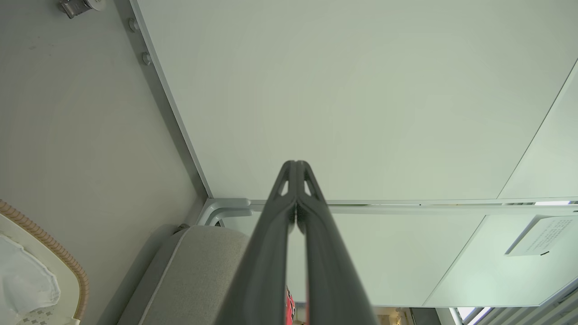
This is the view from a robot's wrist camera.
> From where this photo was taken, how far away is the spot at (411, 267) (cm)? Digits only.
115.8
> Estimate how far from the lens the spot at (518, 224) is. Answer in cm. Digits only.
90.7
> the depth at the spot at (142, 220) (cm)? Digits only.
64.4
> Who's closer to the camera, the spot at (462, 174) or the spot at (439, 41)?
spot at (439, 41)
> the depth at the spot at (199, 16) (cm)? Digits only.
53.7
